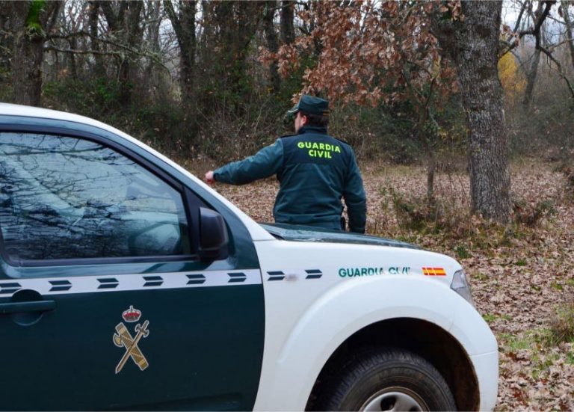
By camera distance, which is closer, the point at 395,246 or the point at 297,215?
the point at 395,246

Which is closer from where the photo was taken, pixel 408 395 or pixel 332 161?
pixel 408 395

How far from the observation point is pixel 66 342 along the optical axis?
2.79 metres

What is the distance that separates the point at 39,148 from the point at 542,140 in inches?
1017

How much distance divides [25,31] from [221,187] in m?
8.63

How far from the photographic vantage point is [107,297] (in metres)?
2.86

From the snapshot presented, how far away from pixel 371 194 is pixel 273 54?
213 inches

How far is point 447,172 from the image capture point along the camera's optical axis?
1448 centimetres

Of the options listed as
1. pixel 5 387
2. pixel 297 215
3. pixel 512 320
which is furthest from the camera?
pixel 512 320

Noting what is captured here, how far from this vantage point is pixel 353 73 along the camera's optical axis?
13.1m

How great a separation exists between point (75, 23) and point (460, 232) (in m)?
17.3

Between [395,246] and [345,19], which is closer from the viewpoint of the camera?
[395,246]

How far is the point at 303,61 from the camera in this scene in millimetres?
24953

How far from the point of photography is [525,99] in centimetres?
2867

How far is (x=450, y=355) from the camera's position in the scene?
3846 mm

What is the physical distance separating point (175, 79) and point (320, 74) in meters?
13.9

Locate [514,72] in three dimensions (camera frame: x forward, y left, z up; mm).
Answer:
(31422, -10360, 6090)

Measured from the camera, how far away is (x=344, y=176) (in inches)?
203

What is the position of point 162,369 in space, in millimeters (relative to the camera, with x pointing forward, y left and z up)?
(2988, 539, -709)

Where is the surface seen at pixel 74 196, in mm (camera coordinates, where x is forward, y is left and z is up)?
(3037, 936, 43)

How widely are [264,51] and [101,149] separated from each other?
13220mm

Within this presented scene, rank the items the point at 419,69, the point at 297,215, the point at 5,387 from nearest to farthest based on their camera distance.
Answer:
the point at 5,387 → the point at 297,215 → the point at 419,69

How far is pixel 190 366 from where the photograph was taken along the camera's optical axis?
3.05 m
